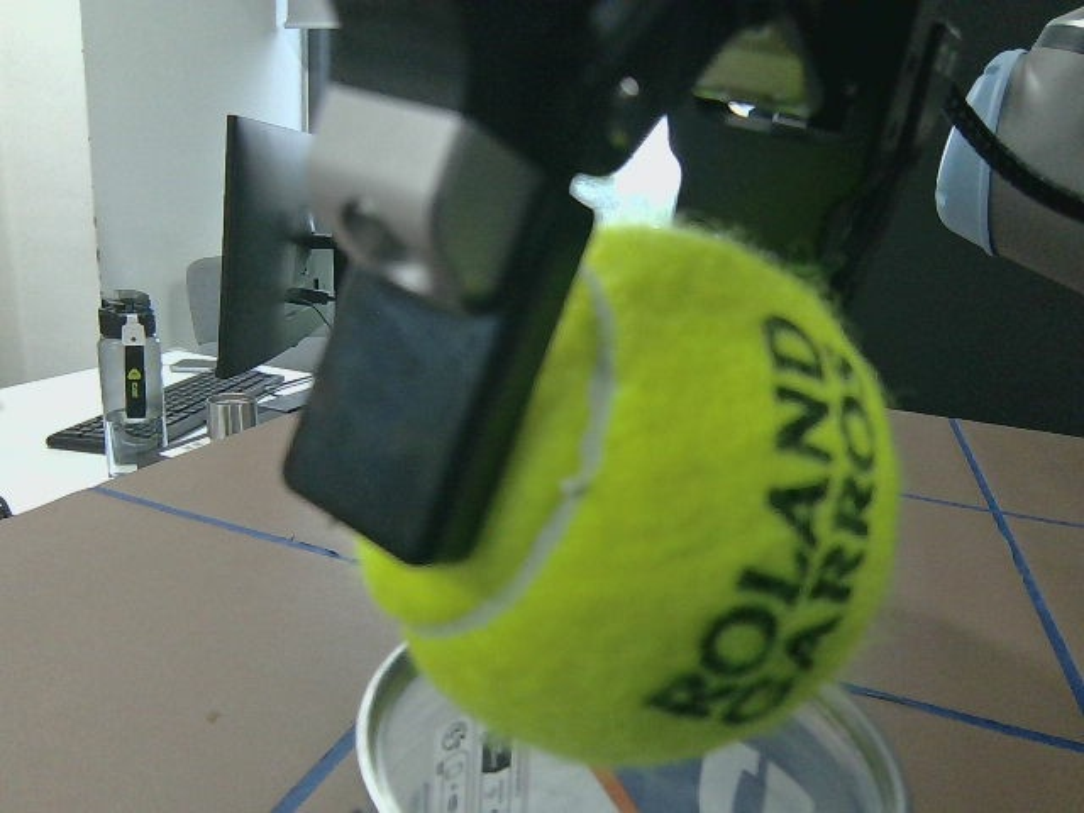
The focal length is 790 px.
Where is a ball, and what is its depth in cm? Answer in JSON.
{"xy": [680, 566], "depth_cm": 8.1}
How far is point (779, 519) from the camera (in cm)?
8.3
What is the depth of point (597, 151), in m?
0.074
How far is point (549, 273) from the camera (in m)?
0.075
